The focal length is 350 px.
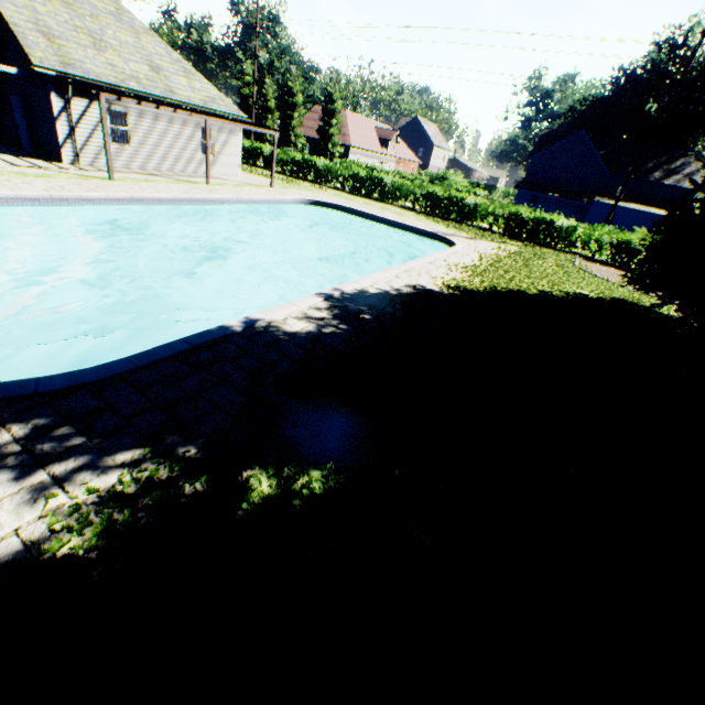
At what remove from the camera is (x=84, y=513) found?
9.46ft

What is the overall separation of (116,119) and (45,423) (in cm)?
1978

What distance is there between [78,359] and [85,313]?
249 cm

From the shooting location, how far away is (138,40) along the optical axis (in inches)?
715

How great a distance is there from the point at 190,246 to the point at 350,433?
587 inches

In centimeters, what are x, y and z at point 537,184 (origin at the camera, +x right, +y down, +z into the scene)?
(2704, -2462, 5166)

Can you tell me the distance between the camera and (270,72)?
2019 inches

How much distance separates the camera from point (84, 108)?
15.5 meters

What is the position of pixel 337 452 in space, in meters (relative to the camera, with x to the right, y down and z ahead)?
(-0.17, 1.15, 4.05)

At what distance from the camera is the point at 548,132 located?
174 ft

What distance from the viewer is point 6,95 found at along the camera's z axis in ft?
53.8

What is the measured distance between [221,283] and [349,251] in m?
10.4

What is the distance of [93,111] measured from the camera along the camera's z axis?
15844 millimetres

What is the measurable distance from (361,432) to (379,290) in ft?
18.2

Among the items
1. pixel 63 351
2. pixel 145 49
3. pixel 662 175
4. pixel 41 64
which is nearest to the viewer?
pixel 63 351

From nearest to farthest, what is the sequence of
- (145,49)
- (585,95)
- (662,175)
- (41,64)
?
1. (41,64)
2. (145,49)
3. (662,175)
4. (585,95)

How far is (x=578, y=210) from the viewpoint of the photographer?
5066 centimetres

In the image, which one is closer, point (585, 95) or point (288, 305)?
point (288, 305)

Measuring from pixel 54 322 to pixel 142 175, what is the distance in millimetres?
11859

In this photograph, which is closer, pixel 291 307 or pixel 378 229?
pixel 291 307

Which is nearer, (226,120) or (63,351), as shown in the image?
(63,351)

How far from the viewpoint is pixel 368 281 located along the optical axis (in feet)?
31.3

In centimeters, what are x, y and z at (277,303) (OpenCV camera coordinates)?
(-285, -185, 1330)
